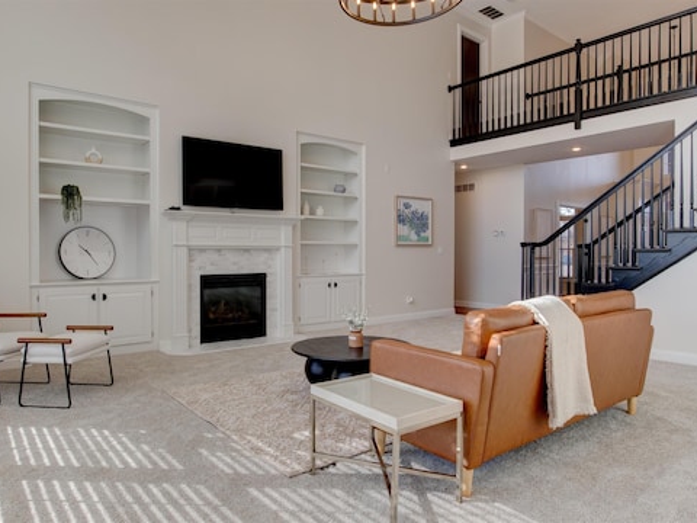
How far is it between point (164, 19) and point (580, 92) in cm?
567

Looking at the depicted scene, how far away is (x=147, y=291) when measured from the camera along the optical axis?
5.33 m

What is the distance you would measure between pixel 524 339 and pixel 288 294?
14.2ft

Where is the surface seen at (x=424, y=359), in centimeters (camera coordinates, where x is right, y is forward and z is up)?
(38, 249, -50)

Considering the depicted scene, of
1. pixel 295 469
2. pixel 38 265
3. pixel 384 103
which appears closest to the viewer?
pixel 295 469

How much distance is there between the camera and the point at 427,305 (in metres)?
8.58

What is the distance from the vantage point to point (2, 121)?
174 inches

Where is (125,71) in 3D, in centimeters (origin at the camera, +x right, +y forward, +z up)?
(-247, 516, 210)

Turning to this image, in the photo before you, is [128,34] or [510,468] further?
[128,34]

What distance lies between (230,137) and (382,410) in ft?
15.7

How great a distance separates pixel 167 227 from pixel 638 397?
4.81 m

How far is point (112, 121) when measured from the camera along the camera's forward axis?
540 centimetres

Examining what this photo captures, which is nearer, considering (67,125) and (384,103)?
(67,125)

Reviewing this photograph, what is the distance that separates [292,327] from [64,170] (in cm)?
334

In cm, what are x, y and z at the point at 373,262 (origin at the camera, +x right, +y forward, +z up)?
(39, 773, -1)

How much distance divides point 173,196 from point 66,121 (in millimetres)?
1387

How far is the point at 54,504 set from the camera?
2.11 metres

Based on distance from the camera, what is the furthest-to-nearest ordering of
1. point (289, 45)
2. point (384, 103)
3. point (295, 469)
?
point (384, 103) > point (289, 45) > point (295, 469)

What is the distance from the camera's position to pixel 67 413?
330cm

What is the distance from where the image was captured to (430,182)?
28.1ft

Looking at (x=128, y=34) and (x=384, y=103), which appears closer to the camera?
(x=128, y=34)

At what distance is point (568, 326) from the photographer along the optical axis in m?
2.79

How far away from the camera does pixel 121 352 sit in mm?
5166
